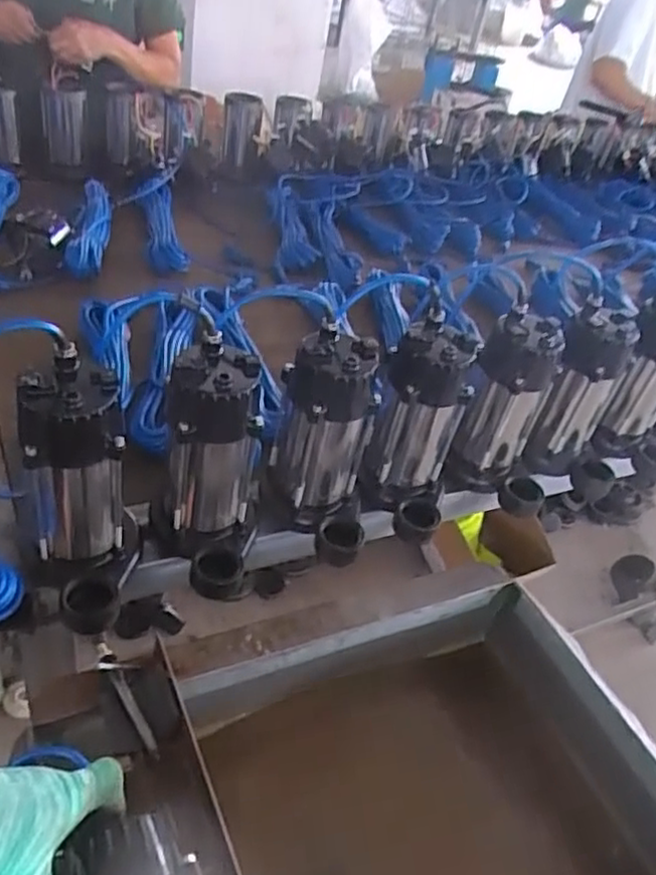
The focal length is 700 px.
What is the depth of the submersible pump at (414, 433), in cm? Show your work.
Edge pixels: (444, 313), (392, 522)
Actual span ≈ 25.9 cm
Span in the image = √((444 - 392)² + (522 - 313)²) = 215 px
Distance from the camera = focal length · actual span / span in the image = 700 · 25.9 / 215 = 84.3 cm
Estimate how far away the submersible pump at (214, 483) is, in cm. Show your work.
Edge pixels: (218, 334), (202, 597)
Actual span ≈ 27.5 cm
Span in the image = √((218 - 202)² + (597 - 334)²) = 263 px
Distance from the camera = focal length · actual span / span in the image = 700 · 27.5 / 263 = 73.2 cm
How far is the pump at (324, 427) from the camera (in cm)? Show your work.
Edge pixels: (341, 330), (317, 555)
Actual span ≈ 25.7 cm
Span in the image = √((341 - 317)² + (555 - 330)²) = 226 px
Distance from the camera = focal length · actual span / span in the image = 700 · 25.7 / 226 = 79.6 cm
